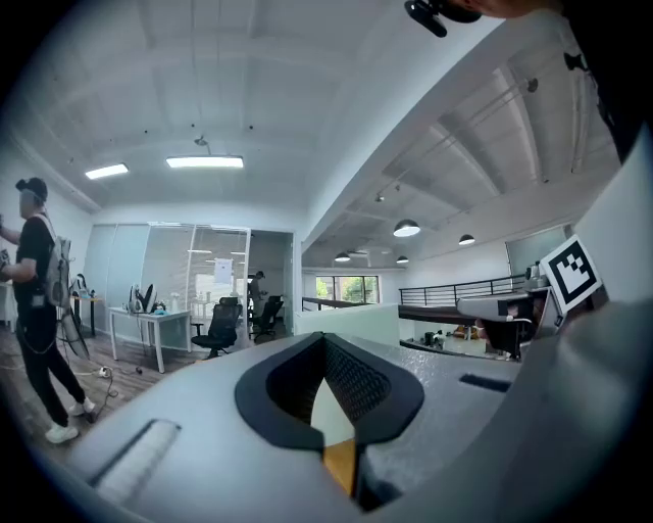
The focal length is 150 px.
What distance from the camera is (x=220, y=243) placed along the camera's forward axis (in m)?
2.582

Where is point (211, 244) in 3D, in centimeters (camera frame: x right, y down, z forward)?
(-214.0, -26.9, 251.4)

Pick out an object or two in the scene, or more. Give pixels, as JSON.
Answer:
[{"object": "low pale block", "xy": [351, 319]}]

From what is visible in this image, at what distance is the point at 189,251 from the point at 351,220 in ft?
15.411

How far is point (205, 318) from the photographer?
2241 millimetres

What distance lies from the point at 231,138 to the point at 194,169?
1.144 meters

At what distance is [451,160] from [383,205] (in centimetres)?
218.5

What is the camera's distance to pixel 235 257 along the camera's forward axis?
8.640ft

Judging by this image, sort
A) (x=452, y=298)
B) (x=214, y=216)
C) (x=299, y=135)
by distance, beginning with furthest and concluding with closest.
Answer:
(x=452, y=298) → (x=214, y=216) → (x=299, y=135)

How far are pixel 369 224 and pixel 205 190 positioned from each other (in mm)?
5112

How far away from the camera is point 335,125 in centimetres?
190.4

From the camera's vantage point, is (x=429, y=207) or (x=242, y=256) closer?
(x=242, y=256)

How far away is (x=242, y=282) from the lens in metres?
2.600

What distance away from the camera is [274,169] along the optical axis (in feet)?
9.456

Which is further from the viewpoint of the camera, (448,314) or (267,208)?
(267,208)

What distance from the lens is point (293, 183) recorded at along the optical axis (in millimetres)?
3363

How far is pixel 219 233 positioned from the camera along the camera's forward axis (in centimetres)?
260.6

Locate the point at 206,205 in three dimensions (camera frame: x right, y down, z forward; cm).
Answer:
(-240.4, -107.8, 257.6)
